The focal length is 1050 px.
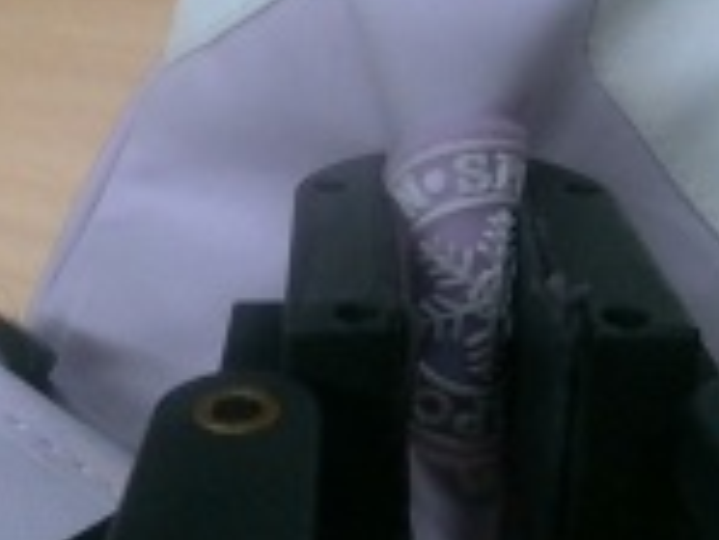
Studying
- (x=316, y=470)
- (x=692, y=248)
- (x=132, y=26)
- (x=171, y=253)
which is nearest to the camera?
(x=316, y=470)

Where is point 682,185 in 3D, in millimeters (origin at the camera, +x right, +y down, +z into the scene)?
(38, -10, 124)

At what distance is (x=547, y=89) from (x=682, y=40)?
25 millimetres

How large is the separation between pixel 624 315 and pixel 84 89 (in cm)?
15.2

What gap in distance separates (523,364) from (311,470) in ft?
0.099

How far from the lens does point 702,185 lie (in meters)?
0.124

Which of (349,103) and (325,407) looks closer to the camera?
(325,407)

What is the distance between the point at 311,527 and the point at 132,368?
107mm

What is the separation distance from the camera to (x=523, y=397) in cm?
9.0

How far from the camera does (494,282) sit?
9.6 centimetres

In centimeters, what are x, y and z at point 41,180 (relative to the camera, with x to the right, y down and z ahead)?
(-6.0, -1.7, 19.5)

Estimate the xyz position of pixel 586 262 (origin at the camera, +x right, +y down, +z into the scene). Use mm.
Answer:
(18, -1, 85)

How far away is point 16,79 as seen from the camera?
208mm

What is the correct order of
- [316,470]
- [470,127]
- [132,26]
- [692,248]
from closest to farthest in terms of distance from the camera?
[316,470] → [470,127] → [692,248] → [132,26]

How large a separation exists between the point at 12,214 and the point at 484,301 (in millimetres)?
124

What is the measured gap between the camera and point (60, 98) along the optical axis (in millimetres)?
204

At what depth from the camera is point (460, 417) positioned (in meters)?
0.095

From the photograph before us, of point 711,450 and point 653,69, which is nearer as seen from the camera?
point 711,450

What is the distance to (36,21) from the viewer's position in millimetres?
214

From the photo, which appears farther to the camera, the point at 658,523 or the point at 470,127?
the point at 470,127

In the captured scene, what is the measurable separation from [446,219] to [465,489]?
0.024 metres

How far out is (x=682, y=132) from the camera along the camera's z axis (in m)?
0.124

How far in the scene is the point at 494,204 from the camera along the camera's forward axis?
0.097m
